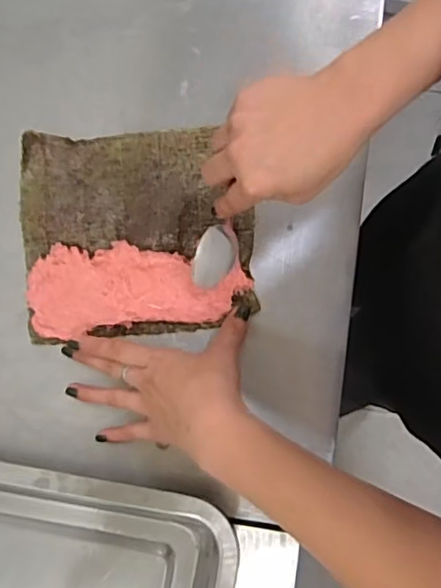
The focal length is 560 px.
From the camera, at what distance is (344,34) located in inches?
20.52

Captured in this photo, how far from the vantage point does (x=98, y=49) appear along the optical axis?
538 mm

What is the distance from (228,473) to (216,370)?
0.072 metres

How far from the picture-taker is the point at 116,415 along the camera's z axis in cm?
46.7

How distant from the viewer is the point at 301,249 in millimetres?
495

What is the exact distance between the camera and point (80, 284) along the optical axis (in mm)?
474

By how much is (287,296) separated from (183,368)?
0.415 feet

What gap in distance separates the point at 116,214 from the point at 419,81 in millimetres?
274

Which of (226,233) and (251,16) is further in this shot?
(251,16)

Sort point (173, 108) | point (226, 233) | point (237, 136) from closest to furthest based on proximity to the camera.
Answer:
1. point (237, 136)
2. point (226, 233)
3. point (173, 108)

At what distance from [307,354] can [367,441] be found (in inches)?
31.64

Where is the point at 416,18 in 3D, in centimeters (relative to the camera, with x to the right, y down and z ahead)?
(11.6, -16.3, 32.9)

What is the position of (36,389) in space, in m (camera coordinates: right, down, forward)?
(-0.153, 0.079, 0.474)

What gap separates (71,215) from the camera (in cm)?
48.9

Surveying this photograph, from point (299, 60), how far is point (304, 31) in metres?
0.029

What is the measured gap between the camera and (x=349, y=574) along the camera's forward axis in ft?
1.036

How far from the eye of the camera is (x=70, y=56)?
537 mm

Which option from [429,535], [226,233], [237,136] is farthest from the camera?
[226,233]

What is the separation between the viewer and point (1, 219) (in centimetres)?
51.1

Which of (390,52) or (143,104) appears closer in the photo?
(390,52)

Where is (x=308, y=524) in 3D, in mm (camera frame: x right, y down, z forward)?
(51, 134, 330)

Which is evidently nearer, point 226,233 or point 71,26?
point 226,233

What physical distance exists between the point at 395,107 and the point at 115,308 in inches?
10.48
